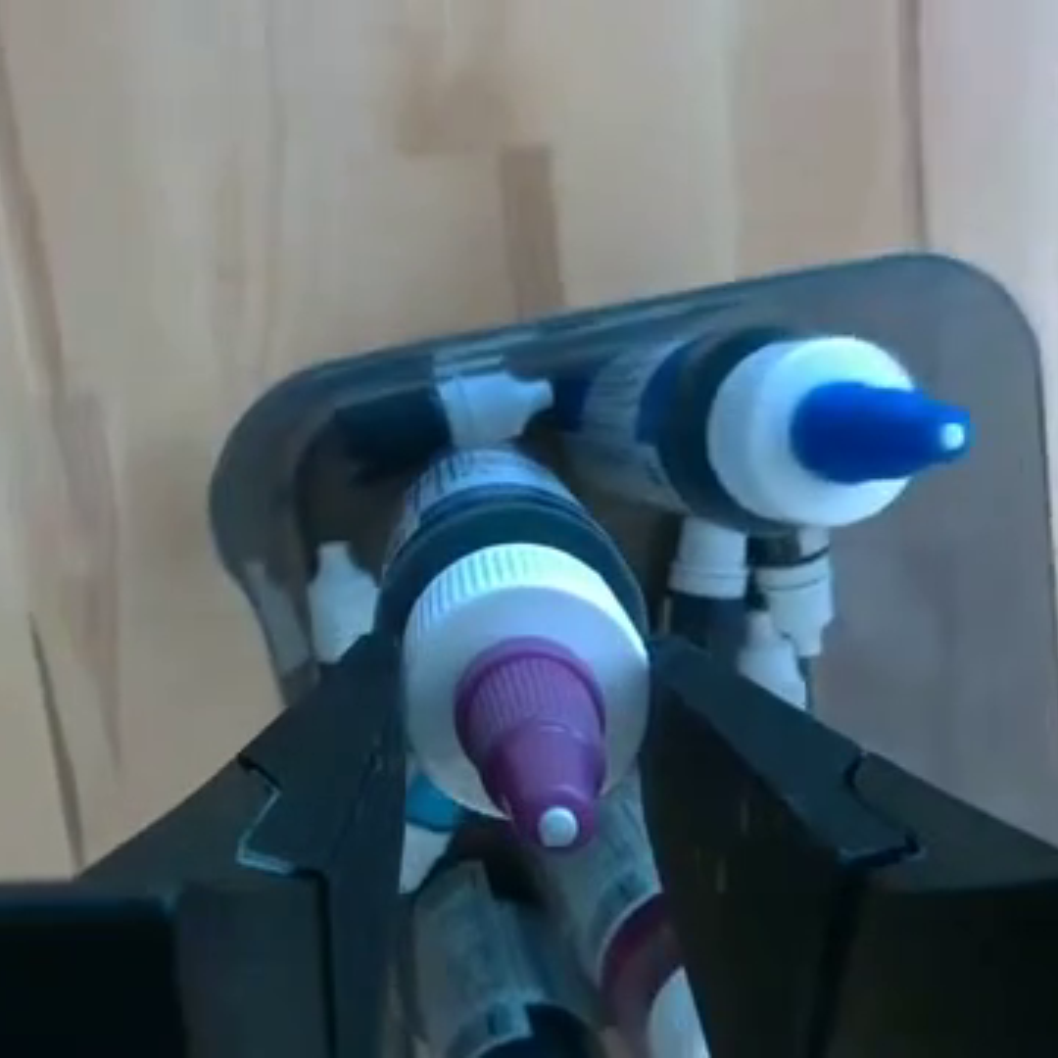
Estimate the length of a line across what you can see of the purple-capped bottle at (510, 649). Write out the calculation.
Actual span ≈ 2.5 cm
Opposite edges: (404, 649), (645, 649)
Span in the image = 645 − 404 = 241 px
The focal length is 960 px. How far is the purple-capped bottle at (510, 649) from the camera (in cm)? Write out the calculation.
Depth = focal length × actual span ÷ span in the image = 960 × 2.5 ÷ 241 = 10.0 cm
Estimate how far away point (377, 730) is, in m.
0.081
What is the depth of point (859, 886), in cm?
6.3
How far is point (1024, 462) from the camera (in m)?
0.250
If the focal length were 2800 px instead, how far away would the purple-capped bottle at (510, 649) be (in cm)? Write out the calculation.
Depth = focal length × actual span ÷ span in the image = 2800 × 2.5 ÷ 241 = 29.0 cm
